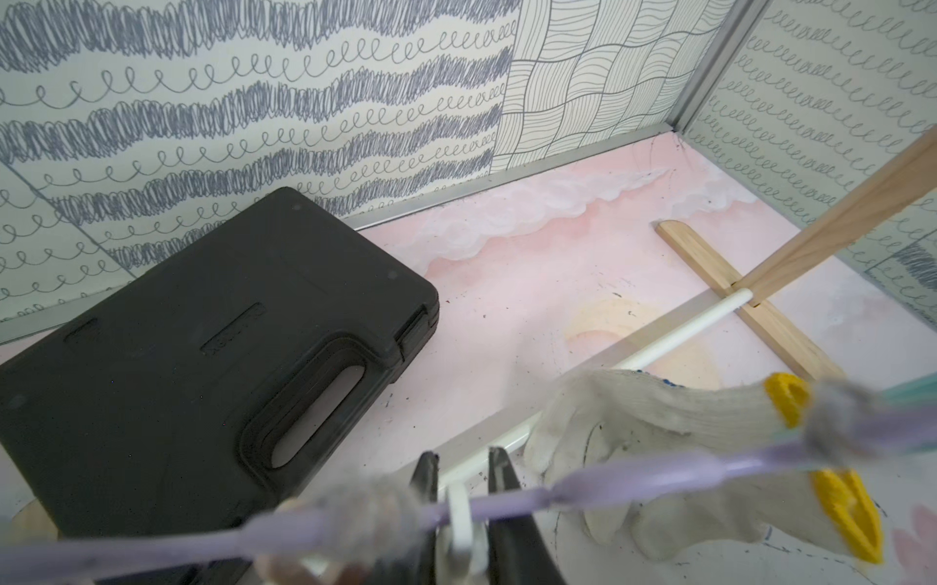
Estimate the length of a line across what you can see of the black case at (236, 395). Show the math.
Real size ≈ 18.5 cm
Edges: (154, 267), (297, 489)
Apparent size = sqrt((297 - 154)^2 + (489 - 267)^2) = 264 px
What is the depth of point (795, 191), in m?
0.496
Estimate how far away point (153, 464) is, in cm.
18.0
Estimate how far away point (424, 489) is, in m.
0.078
